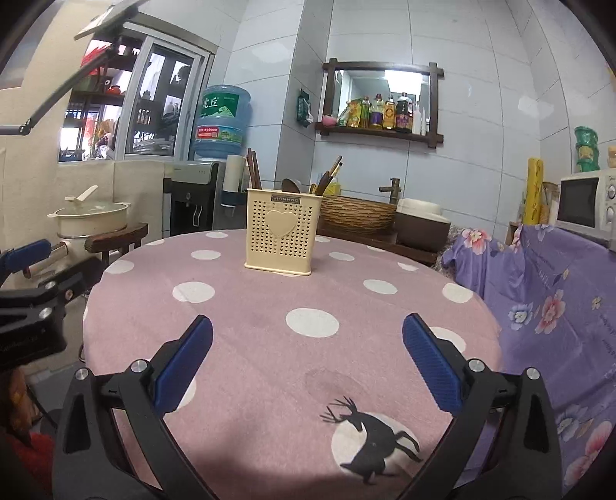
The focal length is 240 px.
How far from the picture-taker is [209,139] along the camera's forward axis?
3.219ft

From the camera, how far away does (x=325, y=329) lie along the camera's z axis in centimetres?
28.8

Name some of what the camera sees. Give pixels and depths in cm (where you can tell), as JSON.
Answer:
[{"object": "purple flowered cloth", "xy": [546, 304]}, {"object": "cream perforated utensil holder", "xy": [283, 233], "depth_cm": 44.5}, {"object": "basket", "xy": [356, 217], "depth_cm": 98.6}, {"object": "spoon", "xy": [290, 185], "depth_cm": 47.1}]

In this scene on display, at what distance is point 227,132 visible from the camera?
100.0cm

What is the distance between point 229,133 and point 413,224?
0.93 m

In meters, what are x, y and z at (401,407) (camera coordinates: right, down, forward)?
(0.085, 0.143, 0.165)

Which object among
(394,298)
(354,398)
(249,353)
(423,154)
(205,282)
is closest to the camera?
(354,398)

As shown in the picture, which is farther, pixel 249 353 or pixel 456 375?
pixel 249 353

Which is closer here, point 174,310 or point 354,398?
point 354,398

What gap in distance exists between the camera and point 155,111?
3.144ft

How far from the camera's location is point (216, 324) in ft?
0.86

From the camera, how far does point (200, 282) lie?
36.9cm

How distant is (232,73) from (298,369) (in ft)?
5.26

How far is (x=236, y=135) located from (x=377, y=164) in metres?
0.81

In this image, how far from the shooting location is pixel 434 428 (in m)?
0.14

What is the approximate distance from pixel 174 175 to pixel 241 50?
94.2 centimetres

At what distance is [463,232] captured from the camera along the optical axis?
2.689ft

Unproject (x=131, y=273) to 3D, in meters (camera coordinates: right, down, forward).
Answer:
(-0.319, 0.044, 0.344)
